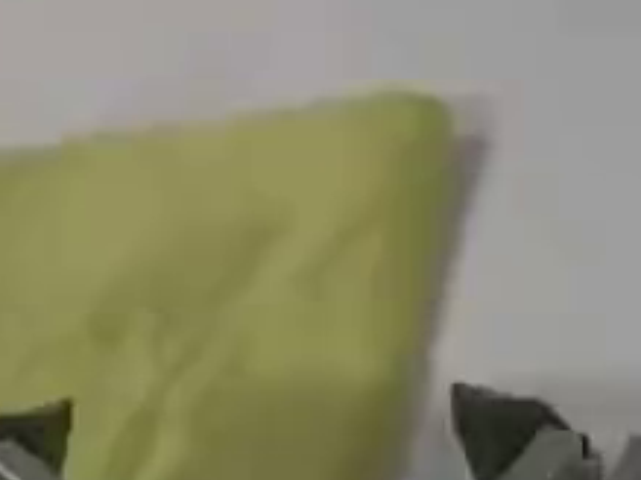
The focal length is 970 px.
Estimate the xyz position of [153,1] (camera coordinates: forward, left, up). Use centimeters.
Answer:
(50.1, 8.8, 12.5)

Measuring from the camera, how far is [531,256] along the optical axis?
263 millimetres

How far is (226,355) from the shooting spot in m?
0.28

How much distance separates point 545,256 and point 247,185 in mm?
118

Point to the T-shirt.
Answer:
(83, 332)

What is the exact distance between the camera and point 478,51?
342mm

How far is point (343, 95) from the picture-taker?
0.36m

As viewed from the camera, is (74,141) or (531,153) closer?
(531,153)

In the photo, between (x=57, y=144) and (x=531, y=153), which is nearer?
(x=531, y=153)

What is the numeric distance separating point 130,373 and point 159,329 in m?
0.02

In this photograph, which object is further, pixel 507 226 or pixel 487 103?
pixel 487 103

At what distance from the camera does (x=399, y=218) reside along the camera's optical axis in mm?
295

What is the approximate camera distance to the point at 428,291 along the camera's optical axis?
0.881 feet

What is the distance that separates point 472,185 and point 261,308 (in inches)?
2.86

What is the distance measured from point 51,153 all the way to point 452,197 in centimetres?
19.4

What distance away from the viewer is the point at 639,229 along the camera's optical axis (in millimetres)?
254

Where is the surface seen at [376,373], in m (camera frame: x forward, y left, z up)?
(0.255, -0.014, -0.034)

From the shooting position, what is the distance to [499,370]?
24.1 centimetres
